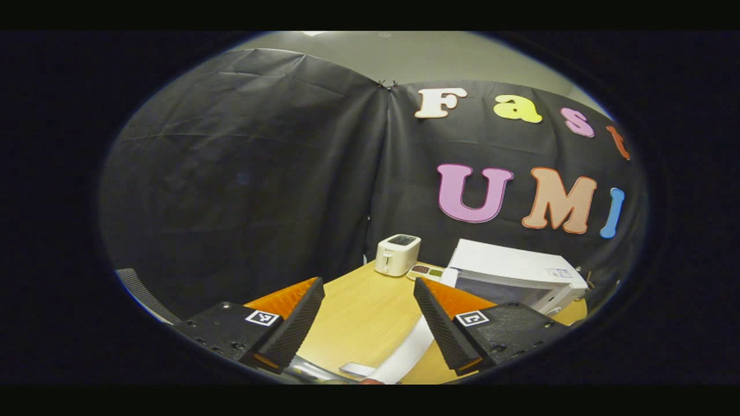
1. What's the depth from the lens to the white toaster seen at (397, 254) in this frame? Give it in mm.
634 mm.
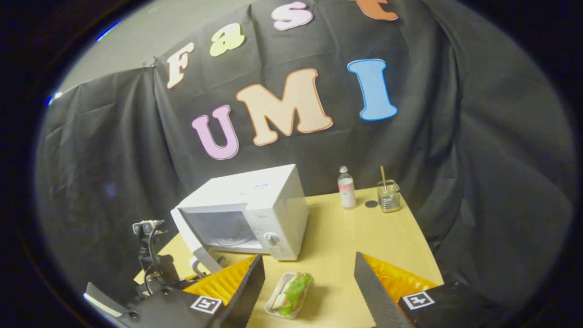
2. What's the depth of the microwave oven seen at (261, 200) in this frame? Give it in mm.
463 mm.
